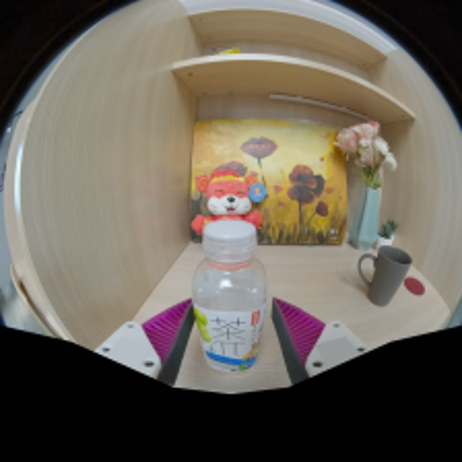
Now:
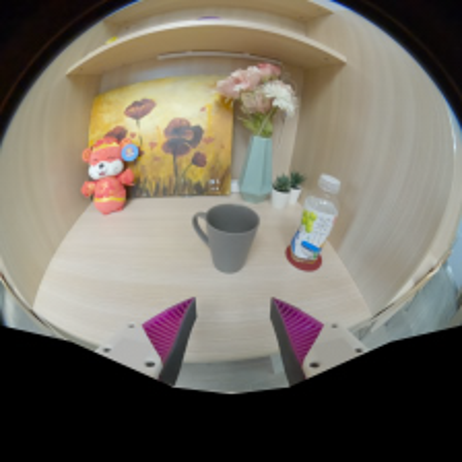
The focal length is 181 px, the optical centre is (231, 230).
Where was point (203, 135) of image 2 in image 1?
[324, 184]
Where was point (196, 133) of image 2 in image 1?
[319, 182]
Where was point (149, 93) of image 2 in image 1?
[268, 133]
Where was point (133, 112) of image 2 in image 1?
[252, 149]
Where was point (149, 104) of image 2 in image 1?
[269, 144]
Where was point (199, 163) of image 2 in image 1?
[321, 213]
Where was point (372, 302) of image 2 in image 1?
out of view
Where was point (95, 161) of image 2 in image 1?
[221, 193]
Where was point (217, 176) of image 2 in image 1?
[337, 226]
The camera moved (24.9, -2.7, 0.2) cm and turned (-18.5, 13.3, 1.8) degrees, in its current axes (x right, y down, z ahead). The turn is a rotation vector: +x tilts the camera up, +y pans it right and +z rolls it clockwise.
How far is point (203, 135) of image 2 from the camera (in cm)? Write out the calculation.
Match in image 1: (324, 184)
Lens distortion: too large to triangulate
Estimated depth ~ 47.0 cm
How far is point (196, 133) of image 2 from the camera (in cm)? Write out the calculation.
Match in image 1: (319, 182)
Lens distortion: too large to triangulate
Estimated depth ~ 46.5 cm
